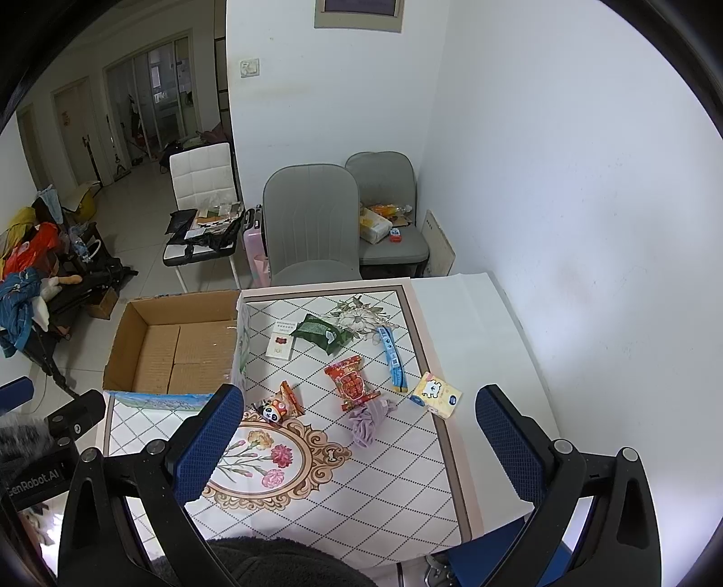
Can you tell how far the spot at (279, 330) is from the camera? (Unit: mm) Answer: 638
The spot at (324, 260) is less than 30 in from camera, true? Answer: Nope.
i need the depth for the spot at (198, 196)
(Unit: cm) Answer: 135.0
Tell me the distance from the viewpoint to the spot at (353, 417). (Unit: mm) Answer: 520
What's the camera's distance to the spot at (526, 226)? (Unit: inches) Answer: 25.7
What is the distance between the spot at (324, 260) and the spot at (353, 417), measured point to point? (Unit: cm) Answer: 81.9
